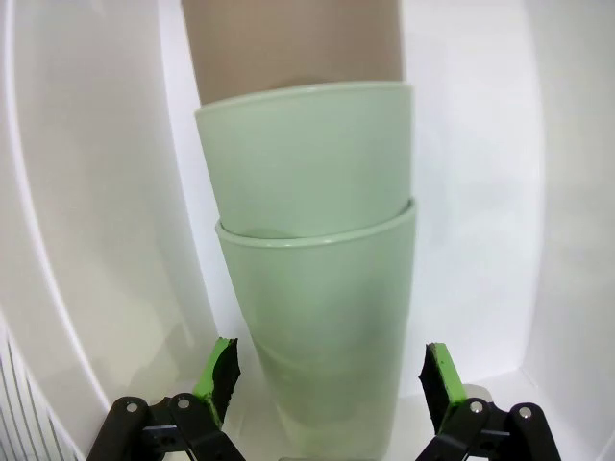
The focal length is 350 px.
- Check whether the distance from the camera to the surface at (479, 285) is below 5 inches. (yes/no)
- no
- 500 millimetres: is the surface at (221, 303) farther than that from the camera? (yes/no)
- no
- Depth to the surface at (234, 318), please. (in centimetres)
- 25.5 centimetres
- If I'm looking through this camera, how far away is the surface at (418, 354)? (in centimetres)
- 26.8 centimetres
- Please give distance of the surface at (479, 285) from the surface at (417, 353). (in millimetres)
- 76 millimetres
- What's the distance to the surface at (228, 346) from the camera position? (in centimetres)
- 12.7 centimetres
